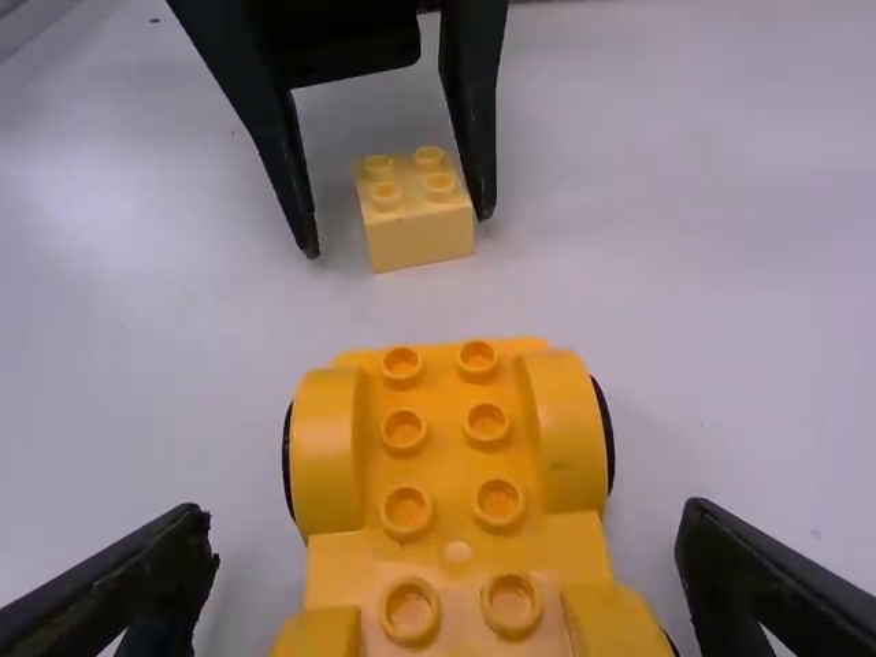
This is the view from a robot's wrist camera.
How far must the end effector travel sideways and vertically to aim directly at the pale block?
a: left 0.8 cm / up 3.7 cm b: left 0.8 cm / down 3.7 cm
a
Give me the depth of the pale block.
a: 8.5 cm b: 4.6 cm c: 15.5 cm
c
